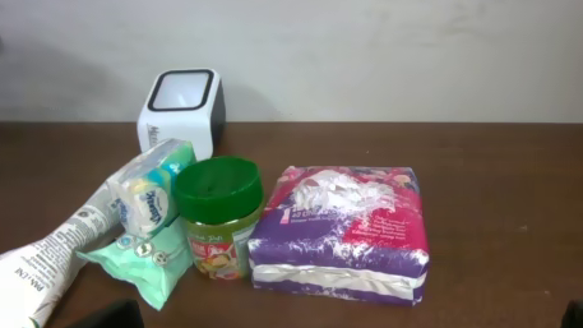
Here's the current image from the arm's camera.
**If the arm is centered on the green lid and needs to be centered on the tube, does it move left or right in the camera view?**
Left.

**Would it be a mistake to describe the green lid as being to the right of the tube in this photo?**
No.

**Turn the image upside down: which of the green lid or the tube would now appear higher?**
The tube.

